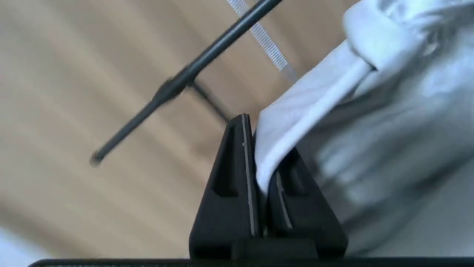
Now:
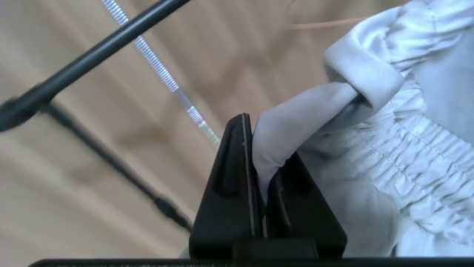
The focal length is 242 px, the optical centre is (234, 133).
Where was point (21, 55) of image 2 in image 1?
[164, 48]
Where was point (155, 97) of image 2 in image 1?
[265, 76]
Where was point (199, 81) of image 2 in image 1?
[308, 56]
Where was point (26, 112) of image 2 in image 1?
[178, 88]
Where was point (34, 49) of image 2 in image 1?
[173, 42]
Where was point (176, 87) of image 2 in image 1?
[285, 63]
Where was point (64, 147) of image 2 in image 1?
[192, 123]
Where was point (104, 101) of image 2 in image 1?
[221, 82]
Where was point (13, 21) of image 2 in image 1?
[160, 22]
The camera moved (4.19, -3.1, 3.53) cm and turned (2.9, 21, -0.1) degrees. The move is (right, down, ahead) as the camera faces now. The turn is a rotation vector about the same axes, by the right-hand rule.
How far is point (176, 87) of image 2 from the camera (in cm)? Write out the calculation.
Match in image 1: (285, 63)
Lens distortion: small
Corrected for the turn = (285, 63) rotated by (-2.9, -21, 0.1) degrees = (195, 77)
Shift in x = 195 - 176 = 19 px
Pixels from centre = 195 - 234 = -39 px
Depth = (focal length × move right - pixels from centre × move ahead) / shift = (242 × 4.19 - (-39) × 3.53) / 19 = (1013.98 - (-137.67)) / 19 = 1151.65 / 19 = 60.6 cm
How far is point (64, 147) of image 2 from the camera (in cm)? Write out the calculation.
Match in image 1: (192, 123)
Lens distortion: small
Corrected for the turn = (192, 123) rotated by (-2.9, -21, 0.1) degrees = (90, 135)
Shift in x = 90 - 64 = 26 px
Pixels from centre = 90 - 234 = -144 px
Depth = (focal length × move right - pixels from centre × move ahead) / shift = (242 × 4.19 - (-144) × 3.53) / 26 = (1013.98 - (-508.32)) / 26 = 1522.3 / 26 = 58.5 cm
